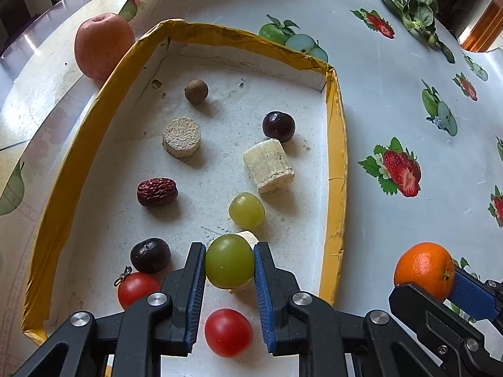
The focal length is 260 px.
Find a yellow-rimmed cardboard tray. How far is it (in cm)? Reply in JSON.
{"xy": [94, 219], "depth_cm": 17.6}
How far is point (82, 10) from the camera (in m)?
0.353
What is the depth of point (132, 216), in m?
0.183
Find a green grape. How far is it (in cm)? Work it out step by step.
Location: (228, 261)
Opposite edges: (229, 234), (229, 289)
Size in pixels = 289 - 234 = 55 px
Physical size ~ 2.5 cm
Depth = focal length * physical size / size in pixels = 260 * 2.5 / 55 = 11.8 cm
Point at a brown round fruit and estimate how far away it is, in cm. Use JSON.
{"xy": [195, 91], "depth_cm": 21.4}
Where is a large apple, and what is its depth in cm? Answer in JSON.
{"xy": [105, 36], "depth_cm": 19.8}
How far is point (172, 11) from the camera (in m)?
0.276
